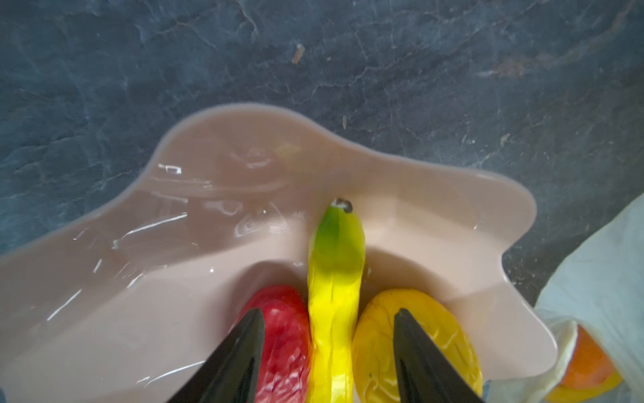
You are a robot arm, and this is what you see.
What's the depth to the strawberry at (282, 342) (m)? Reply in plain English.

The picture puts the strawberry at (282, 342) at a depth of 0.115 meters.

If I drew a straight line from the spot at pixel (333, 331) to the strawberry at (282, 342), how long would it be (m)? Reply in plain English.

The 3D distance between the spot at pixel (333, 331) and the strawberry at (282, 342) comes to 0.027 meters.

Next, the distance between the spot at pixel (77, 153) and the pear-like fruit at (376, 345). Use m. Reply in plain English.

The estimated distance from the pear-like fruit at (376, 345) to the spot at pixel (77, 153) is 0.171 meters.

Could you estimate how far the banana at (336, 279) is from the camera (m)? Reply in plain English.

The distance from the camera to the banana at (336, 279) comes out to 0.111 meters.

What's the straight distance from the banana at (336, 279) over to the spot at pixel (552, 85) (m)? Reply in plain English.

The banana at (336, 279) and the spot at pixel (552, 85) are 0.179 meters apart.

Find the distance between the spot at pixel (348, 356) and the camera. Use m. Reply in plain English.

Seen from the camera, the spot at pixel (348, 356) lies at a depth of 0.123 meters.

